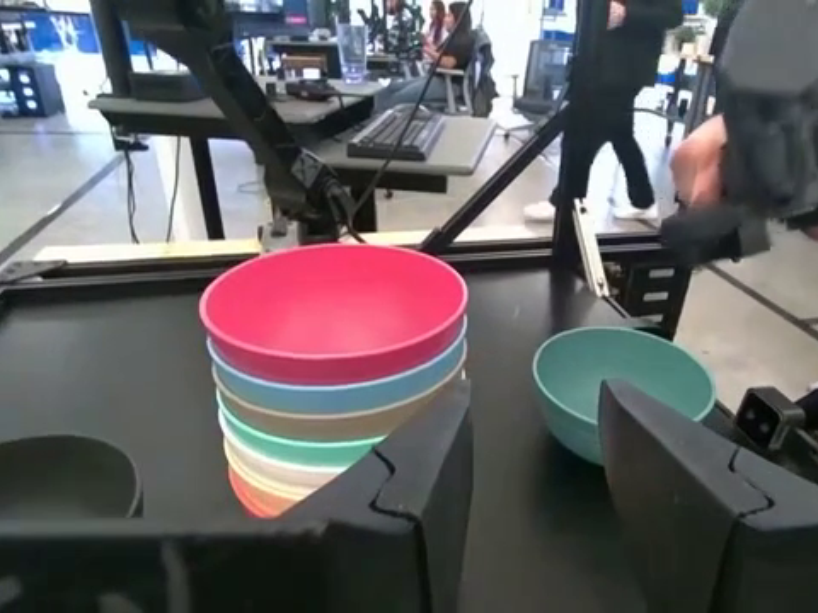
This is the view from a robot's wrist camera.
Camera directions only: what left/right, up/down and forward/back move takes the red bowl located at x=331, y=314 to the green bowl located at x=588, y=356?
right by 8 in, down by 2 in, forward by 5 in
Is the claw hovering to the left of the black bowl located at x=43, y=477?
no
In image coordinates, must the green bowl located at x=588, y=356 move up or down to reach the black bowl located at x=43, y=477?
down
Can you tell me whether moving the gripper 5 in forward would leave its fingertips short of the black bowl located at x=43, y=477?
yes
